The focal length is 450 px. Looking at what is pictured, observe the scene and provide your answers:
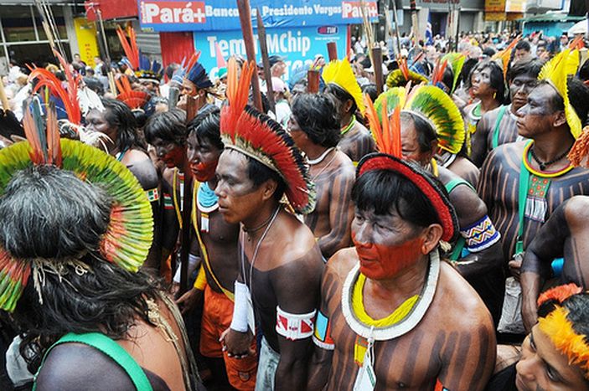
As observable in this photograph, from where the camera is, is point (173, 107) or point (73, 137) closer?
point (73, 137)

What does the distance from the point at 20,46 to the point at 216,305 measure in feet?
65.2

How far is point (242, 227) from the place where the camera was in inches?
97.6

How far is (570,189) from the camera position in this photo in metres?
2.65

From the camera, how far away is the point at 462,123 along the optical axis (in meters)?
3.02

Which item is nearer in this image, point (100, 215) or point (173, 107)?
point (100, 215)

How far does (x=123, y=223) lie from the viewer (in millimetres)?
1489

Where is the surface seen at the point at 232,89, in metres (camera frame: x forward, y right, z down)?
(2.25, -0.31, -0.53)

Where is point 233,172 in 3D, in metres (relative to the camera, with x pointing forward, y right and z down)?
(2.28, -0.31, -0.11)

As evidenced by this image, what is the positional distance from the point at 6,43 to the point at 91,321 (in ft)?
68.0

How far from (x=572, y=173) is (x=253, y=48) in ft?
6.89

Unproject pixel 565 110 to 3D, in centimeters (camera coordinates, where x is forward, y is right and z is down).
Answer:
(283, 170, -53)

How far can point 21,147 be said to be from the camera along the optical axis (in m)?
1.39

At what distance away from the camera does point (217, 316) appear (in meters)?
3.18

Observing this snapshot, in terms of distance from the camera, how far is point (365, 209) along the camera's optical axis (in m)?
1.79

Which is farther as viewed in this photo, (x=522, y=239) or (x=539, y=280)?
(x=522, y=239)

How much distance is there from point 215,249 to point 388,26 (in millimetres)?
7559

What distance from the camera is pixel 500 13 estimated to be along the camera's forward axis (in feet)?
119

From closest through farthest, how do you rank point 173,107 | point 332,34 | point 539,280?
1. point 539,280
2. point 173,107
3. point 332,34

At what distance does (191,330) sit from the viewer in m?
3.85

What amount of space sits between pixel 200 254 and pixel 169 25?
10.1 meters

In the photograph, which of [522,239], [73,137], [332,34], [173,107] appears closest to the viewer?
[522,239]

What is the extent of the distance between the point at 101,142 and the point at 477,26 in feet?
128
